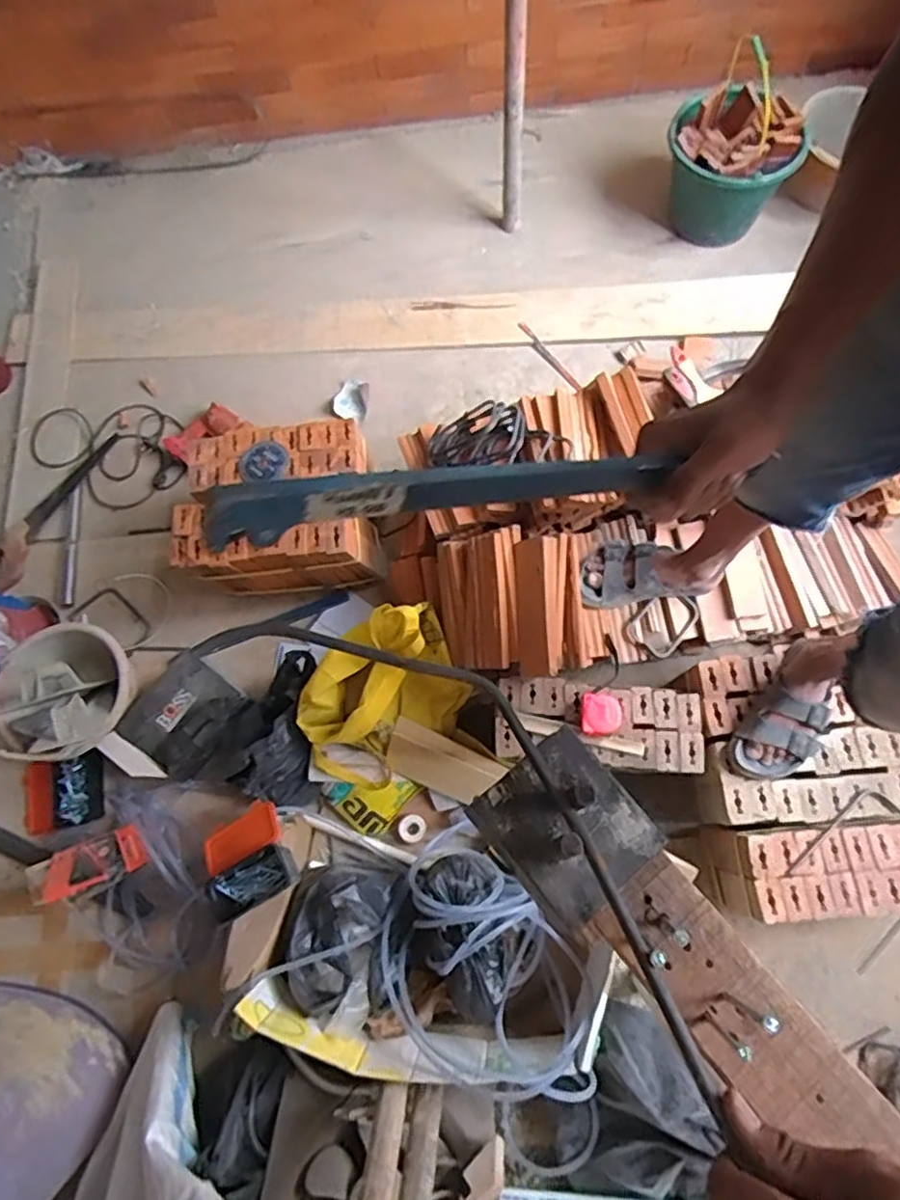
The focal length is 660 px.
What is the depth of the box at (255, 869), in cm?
114.3
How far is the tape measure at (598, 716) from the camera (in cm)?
110.8
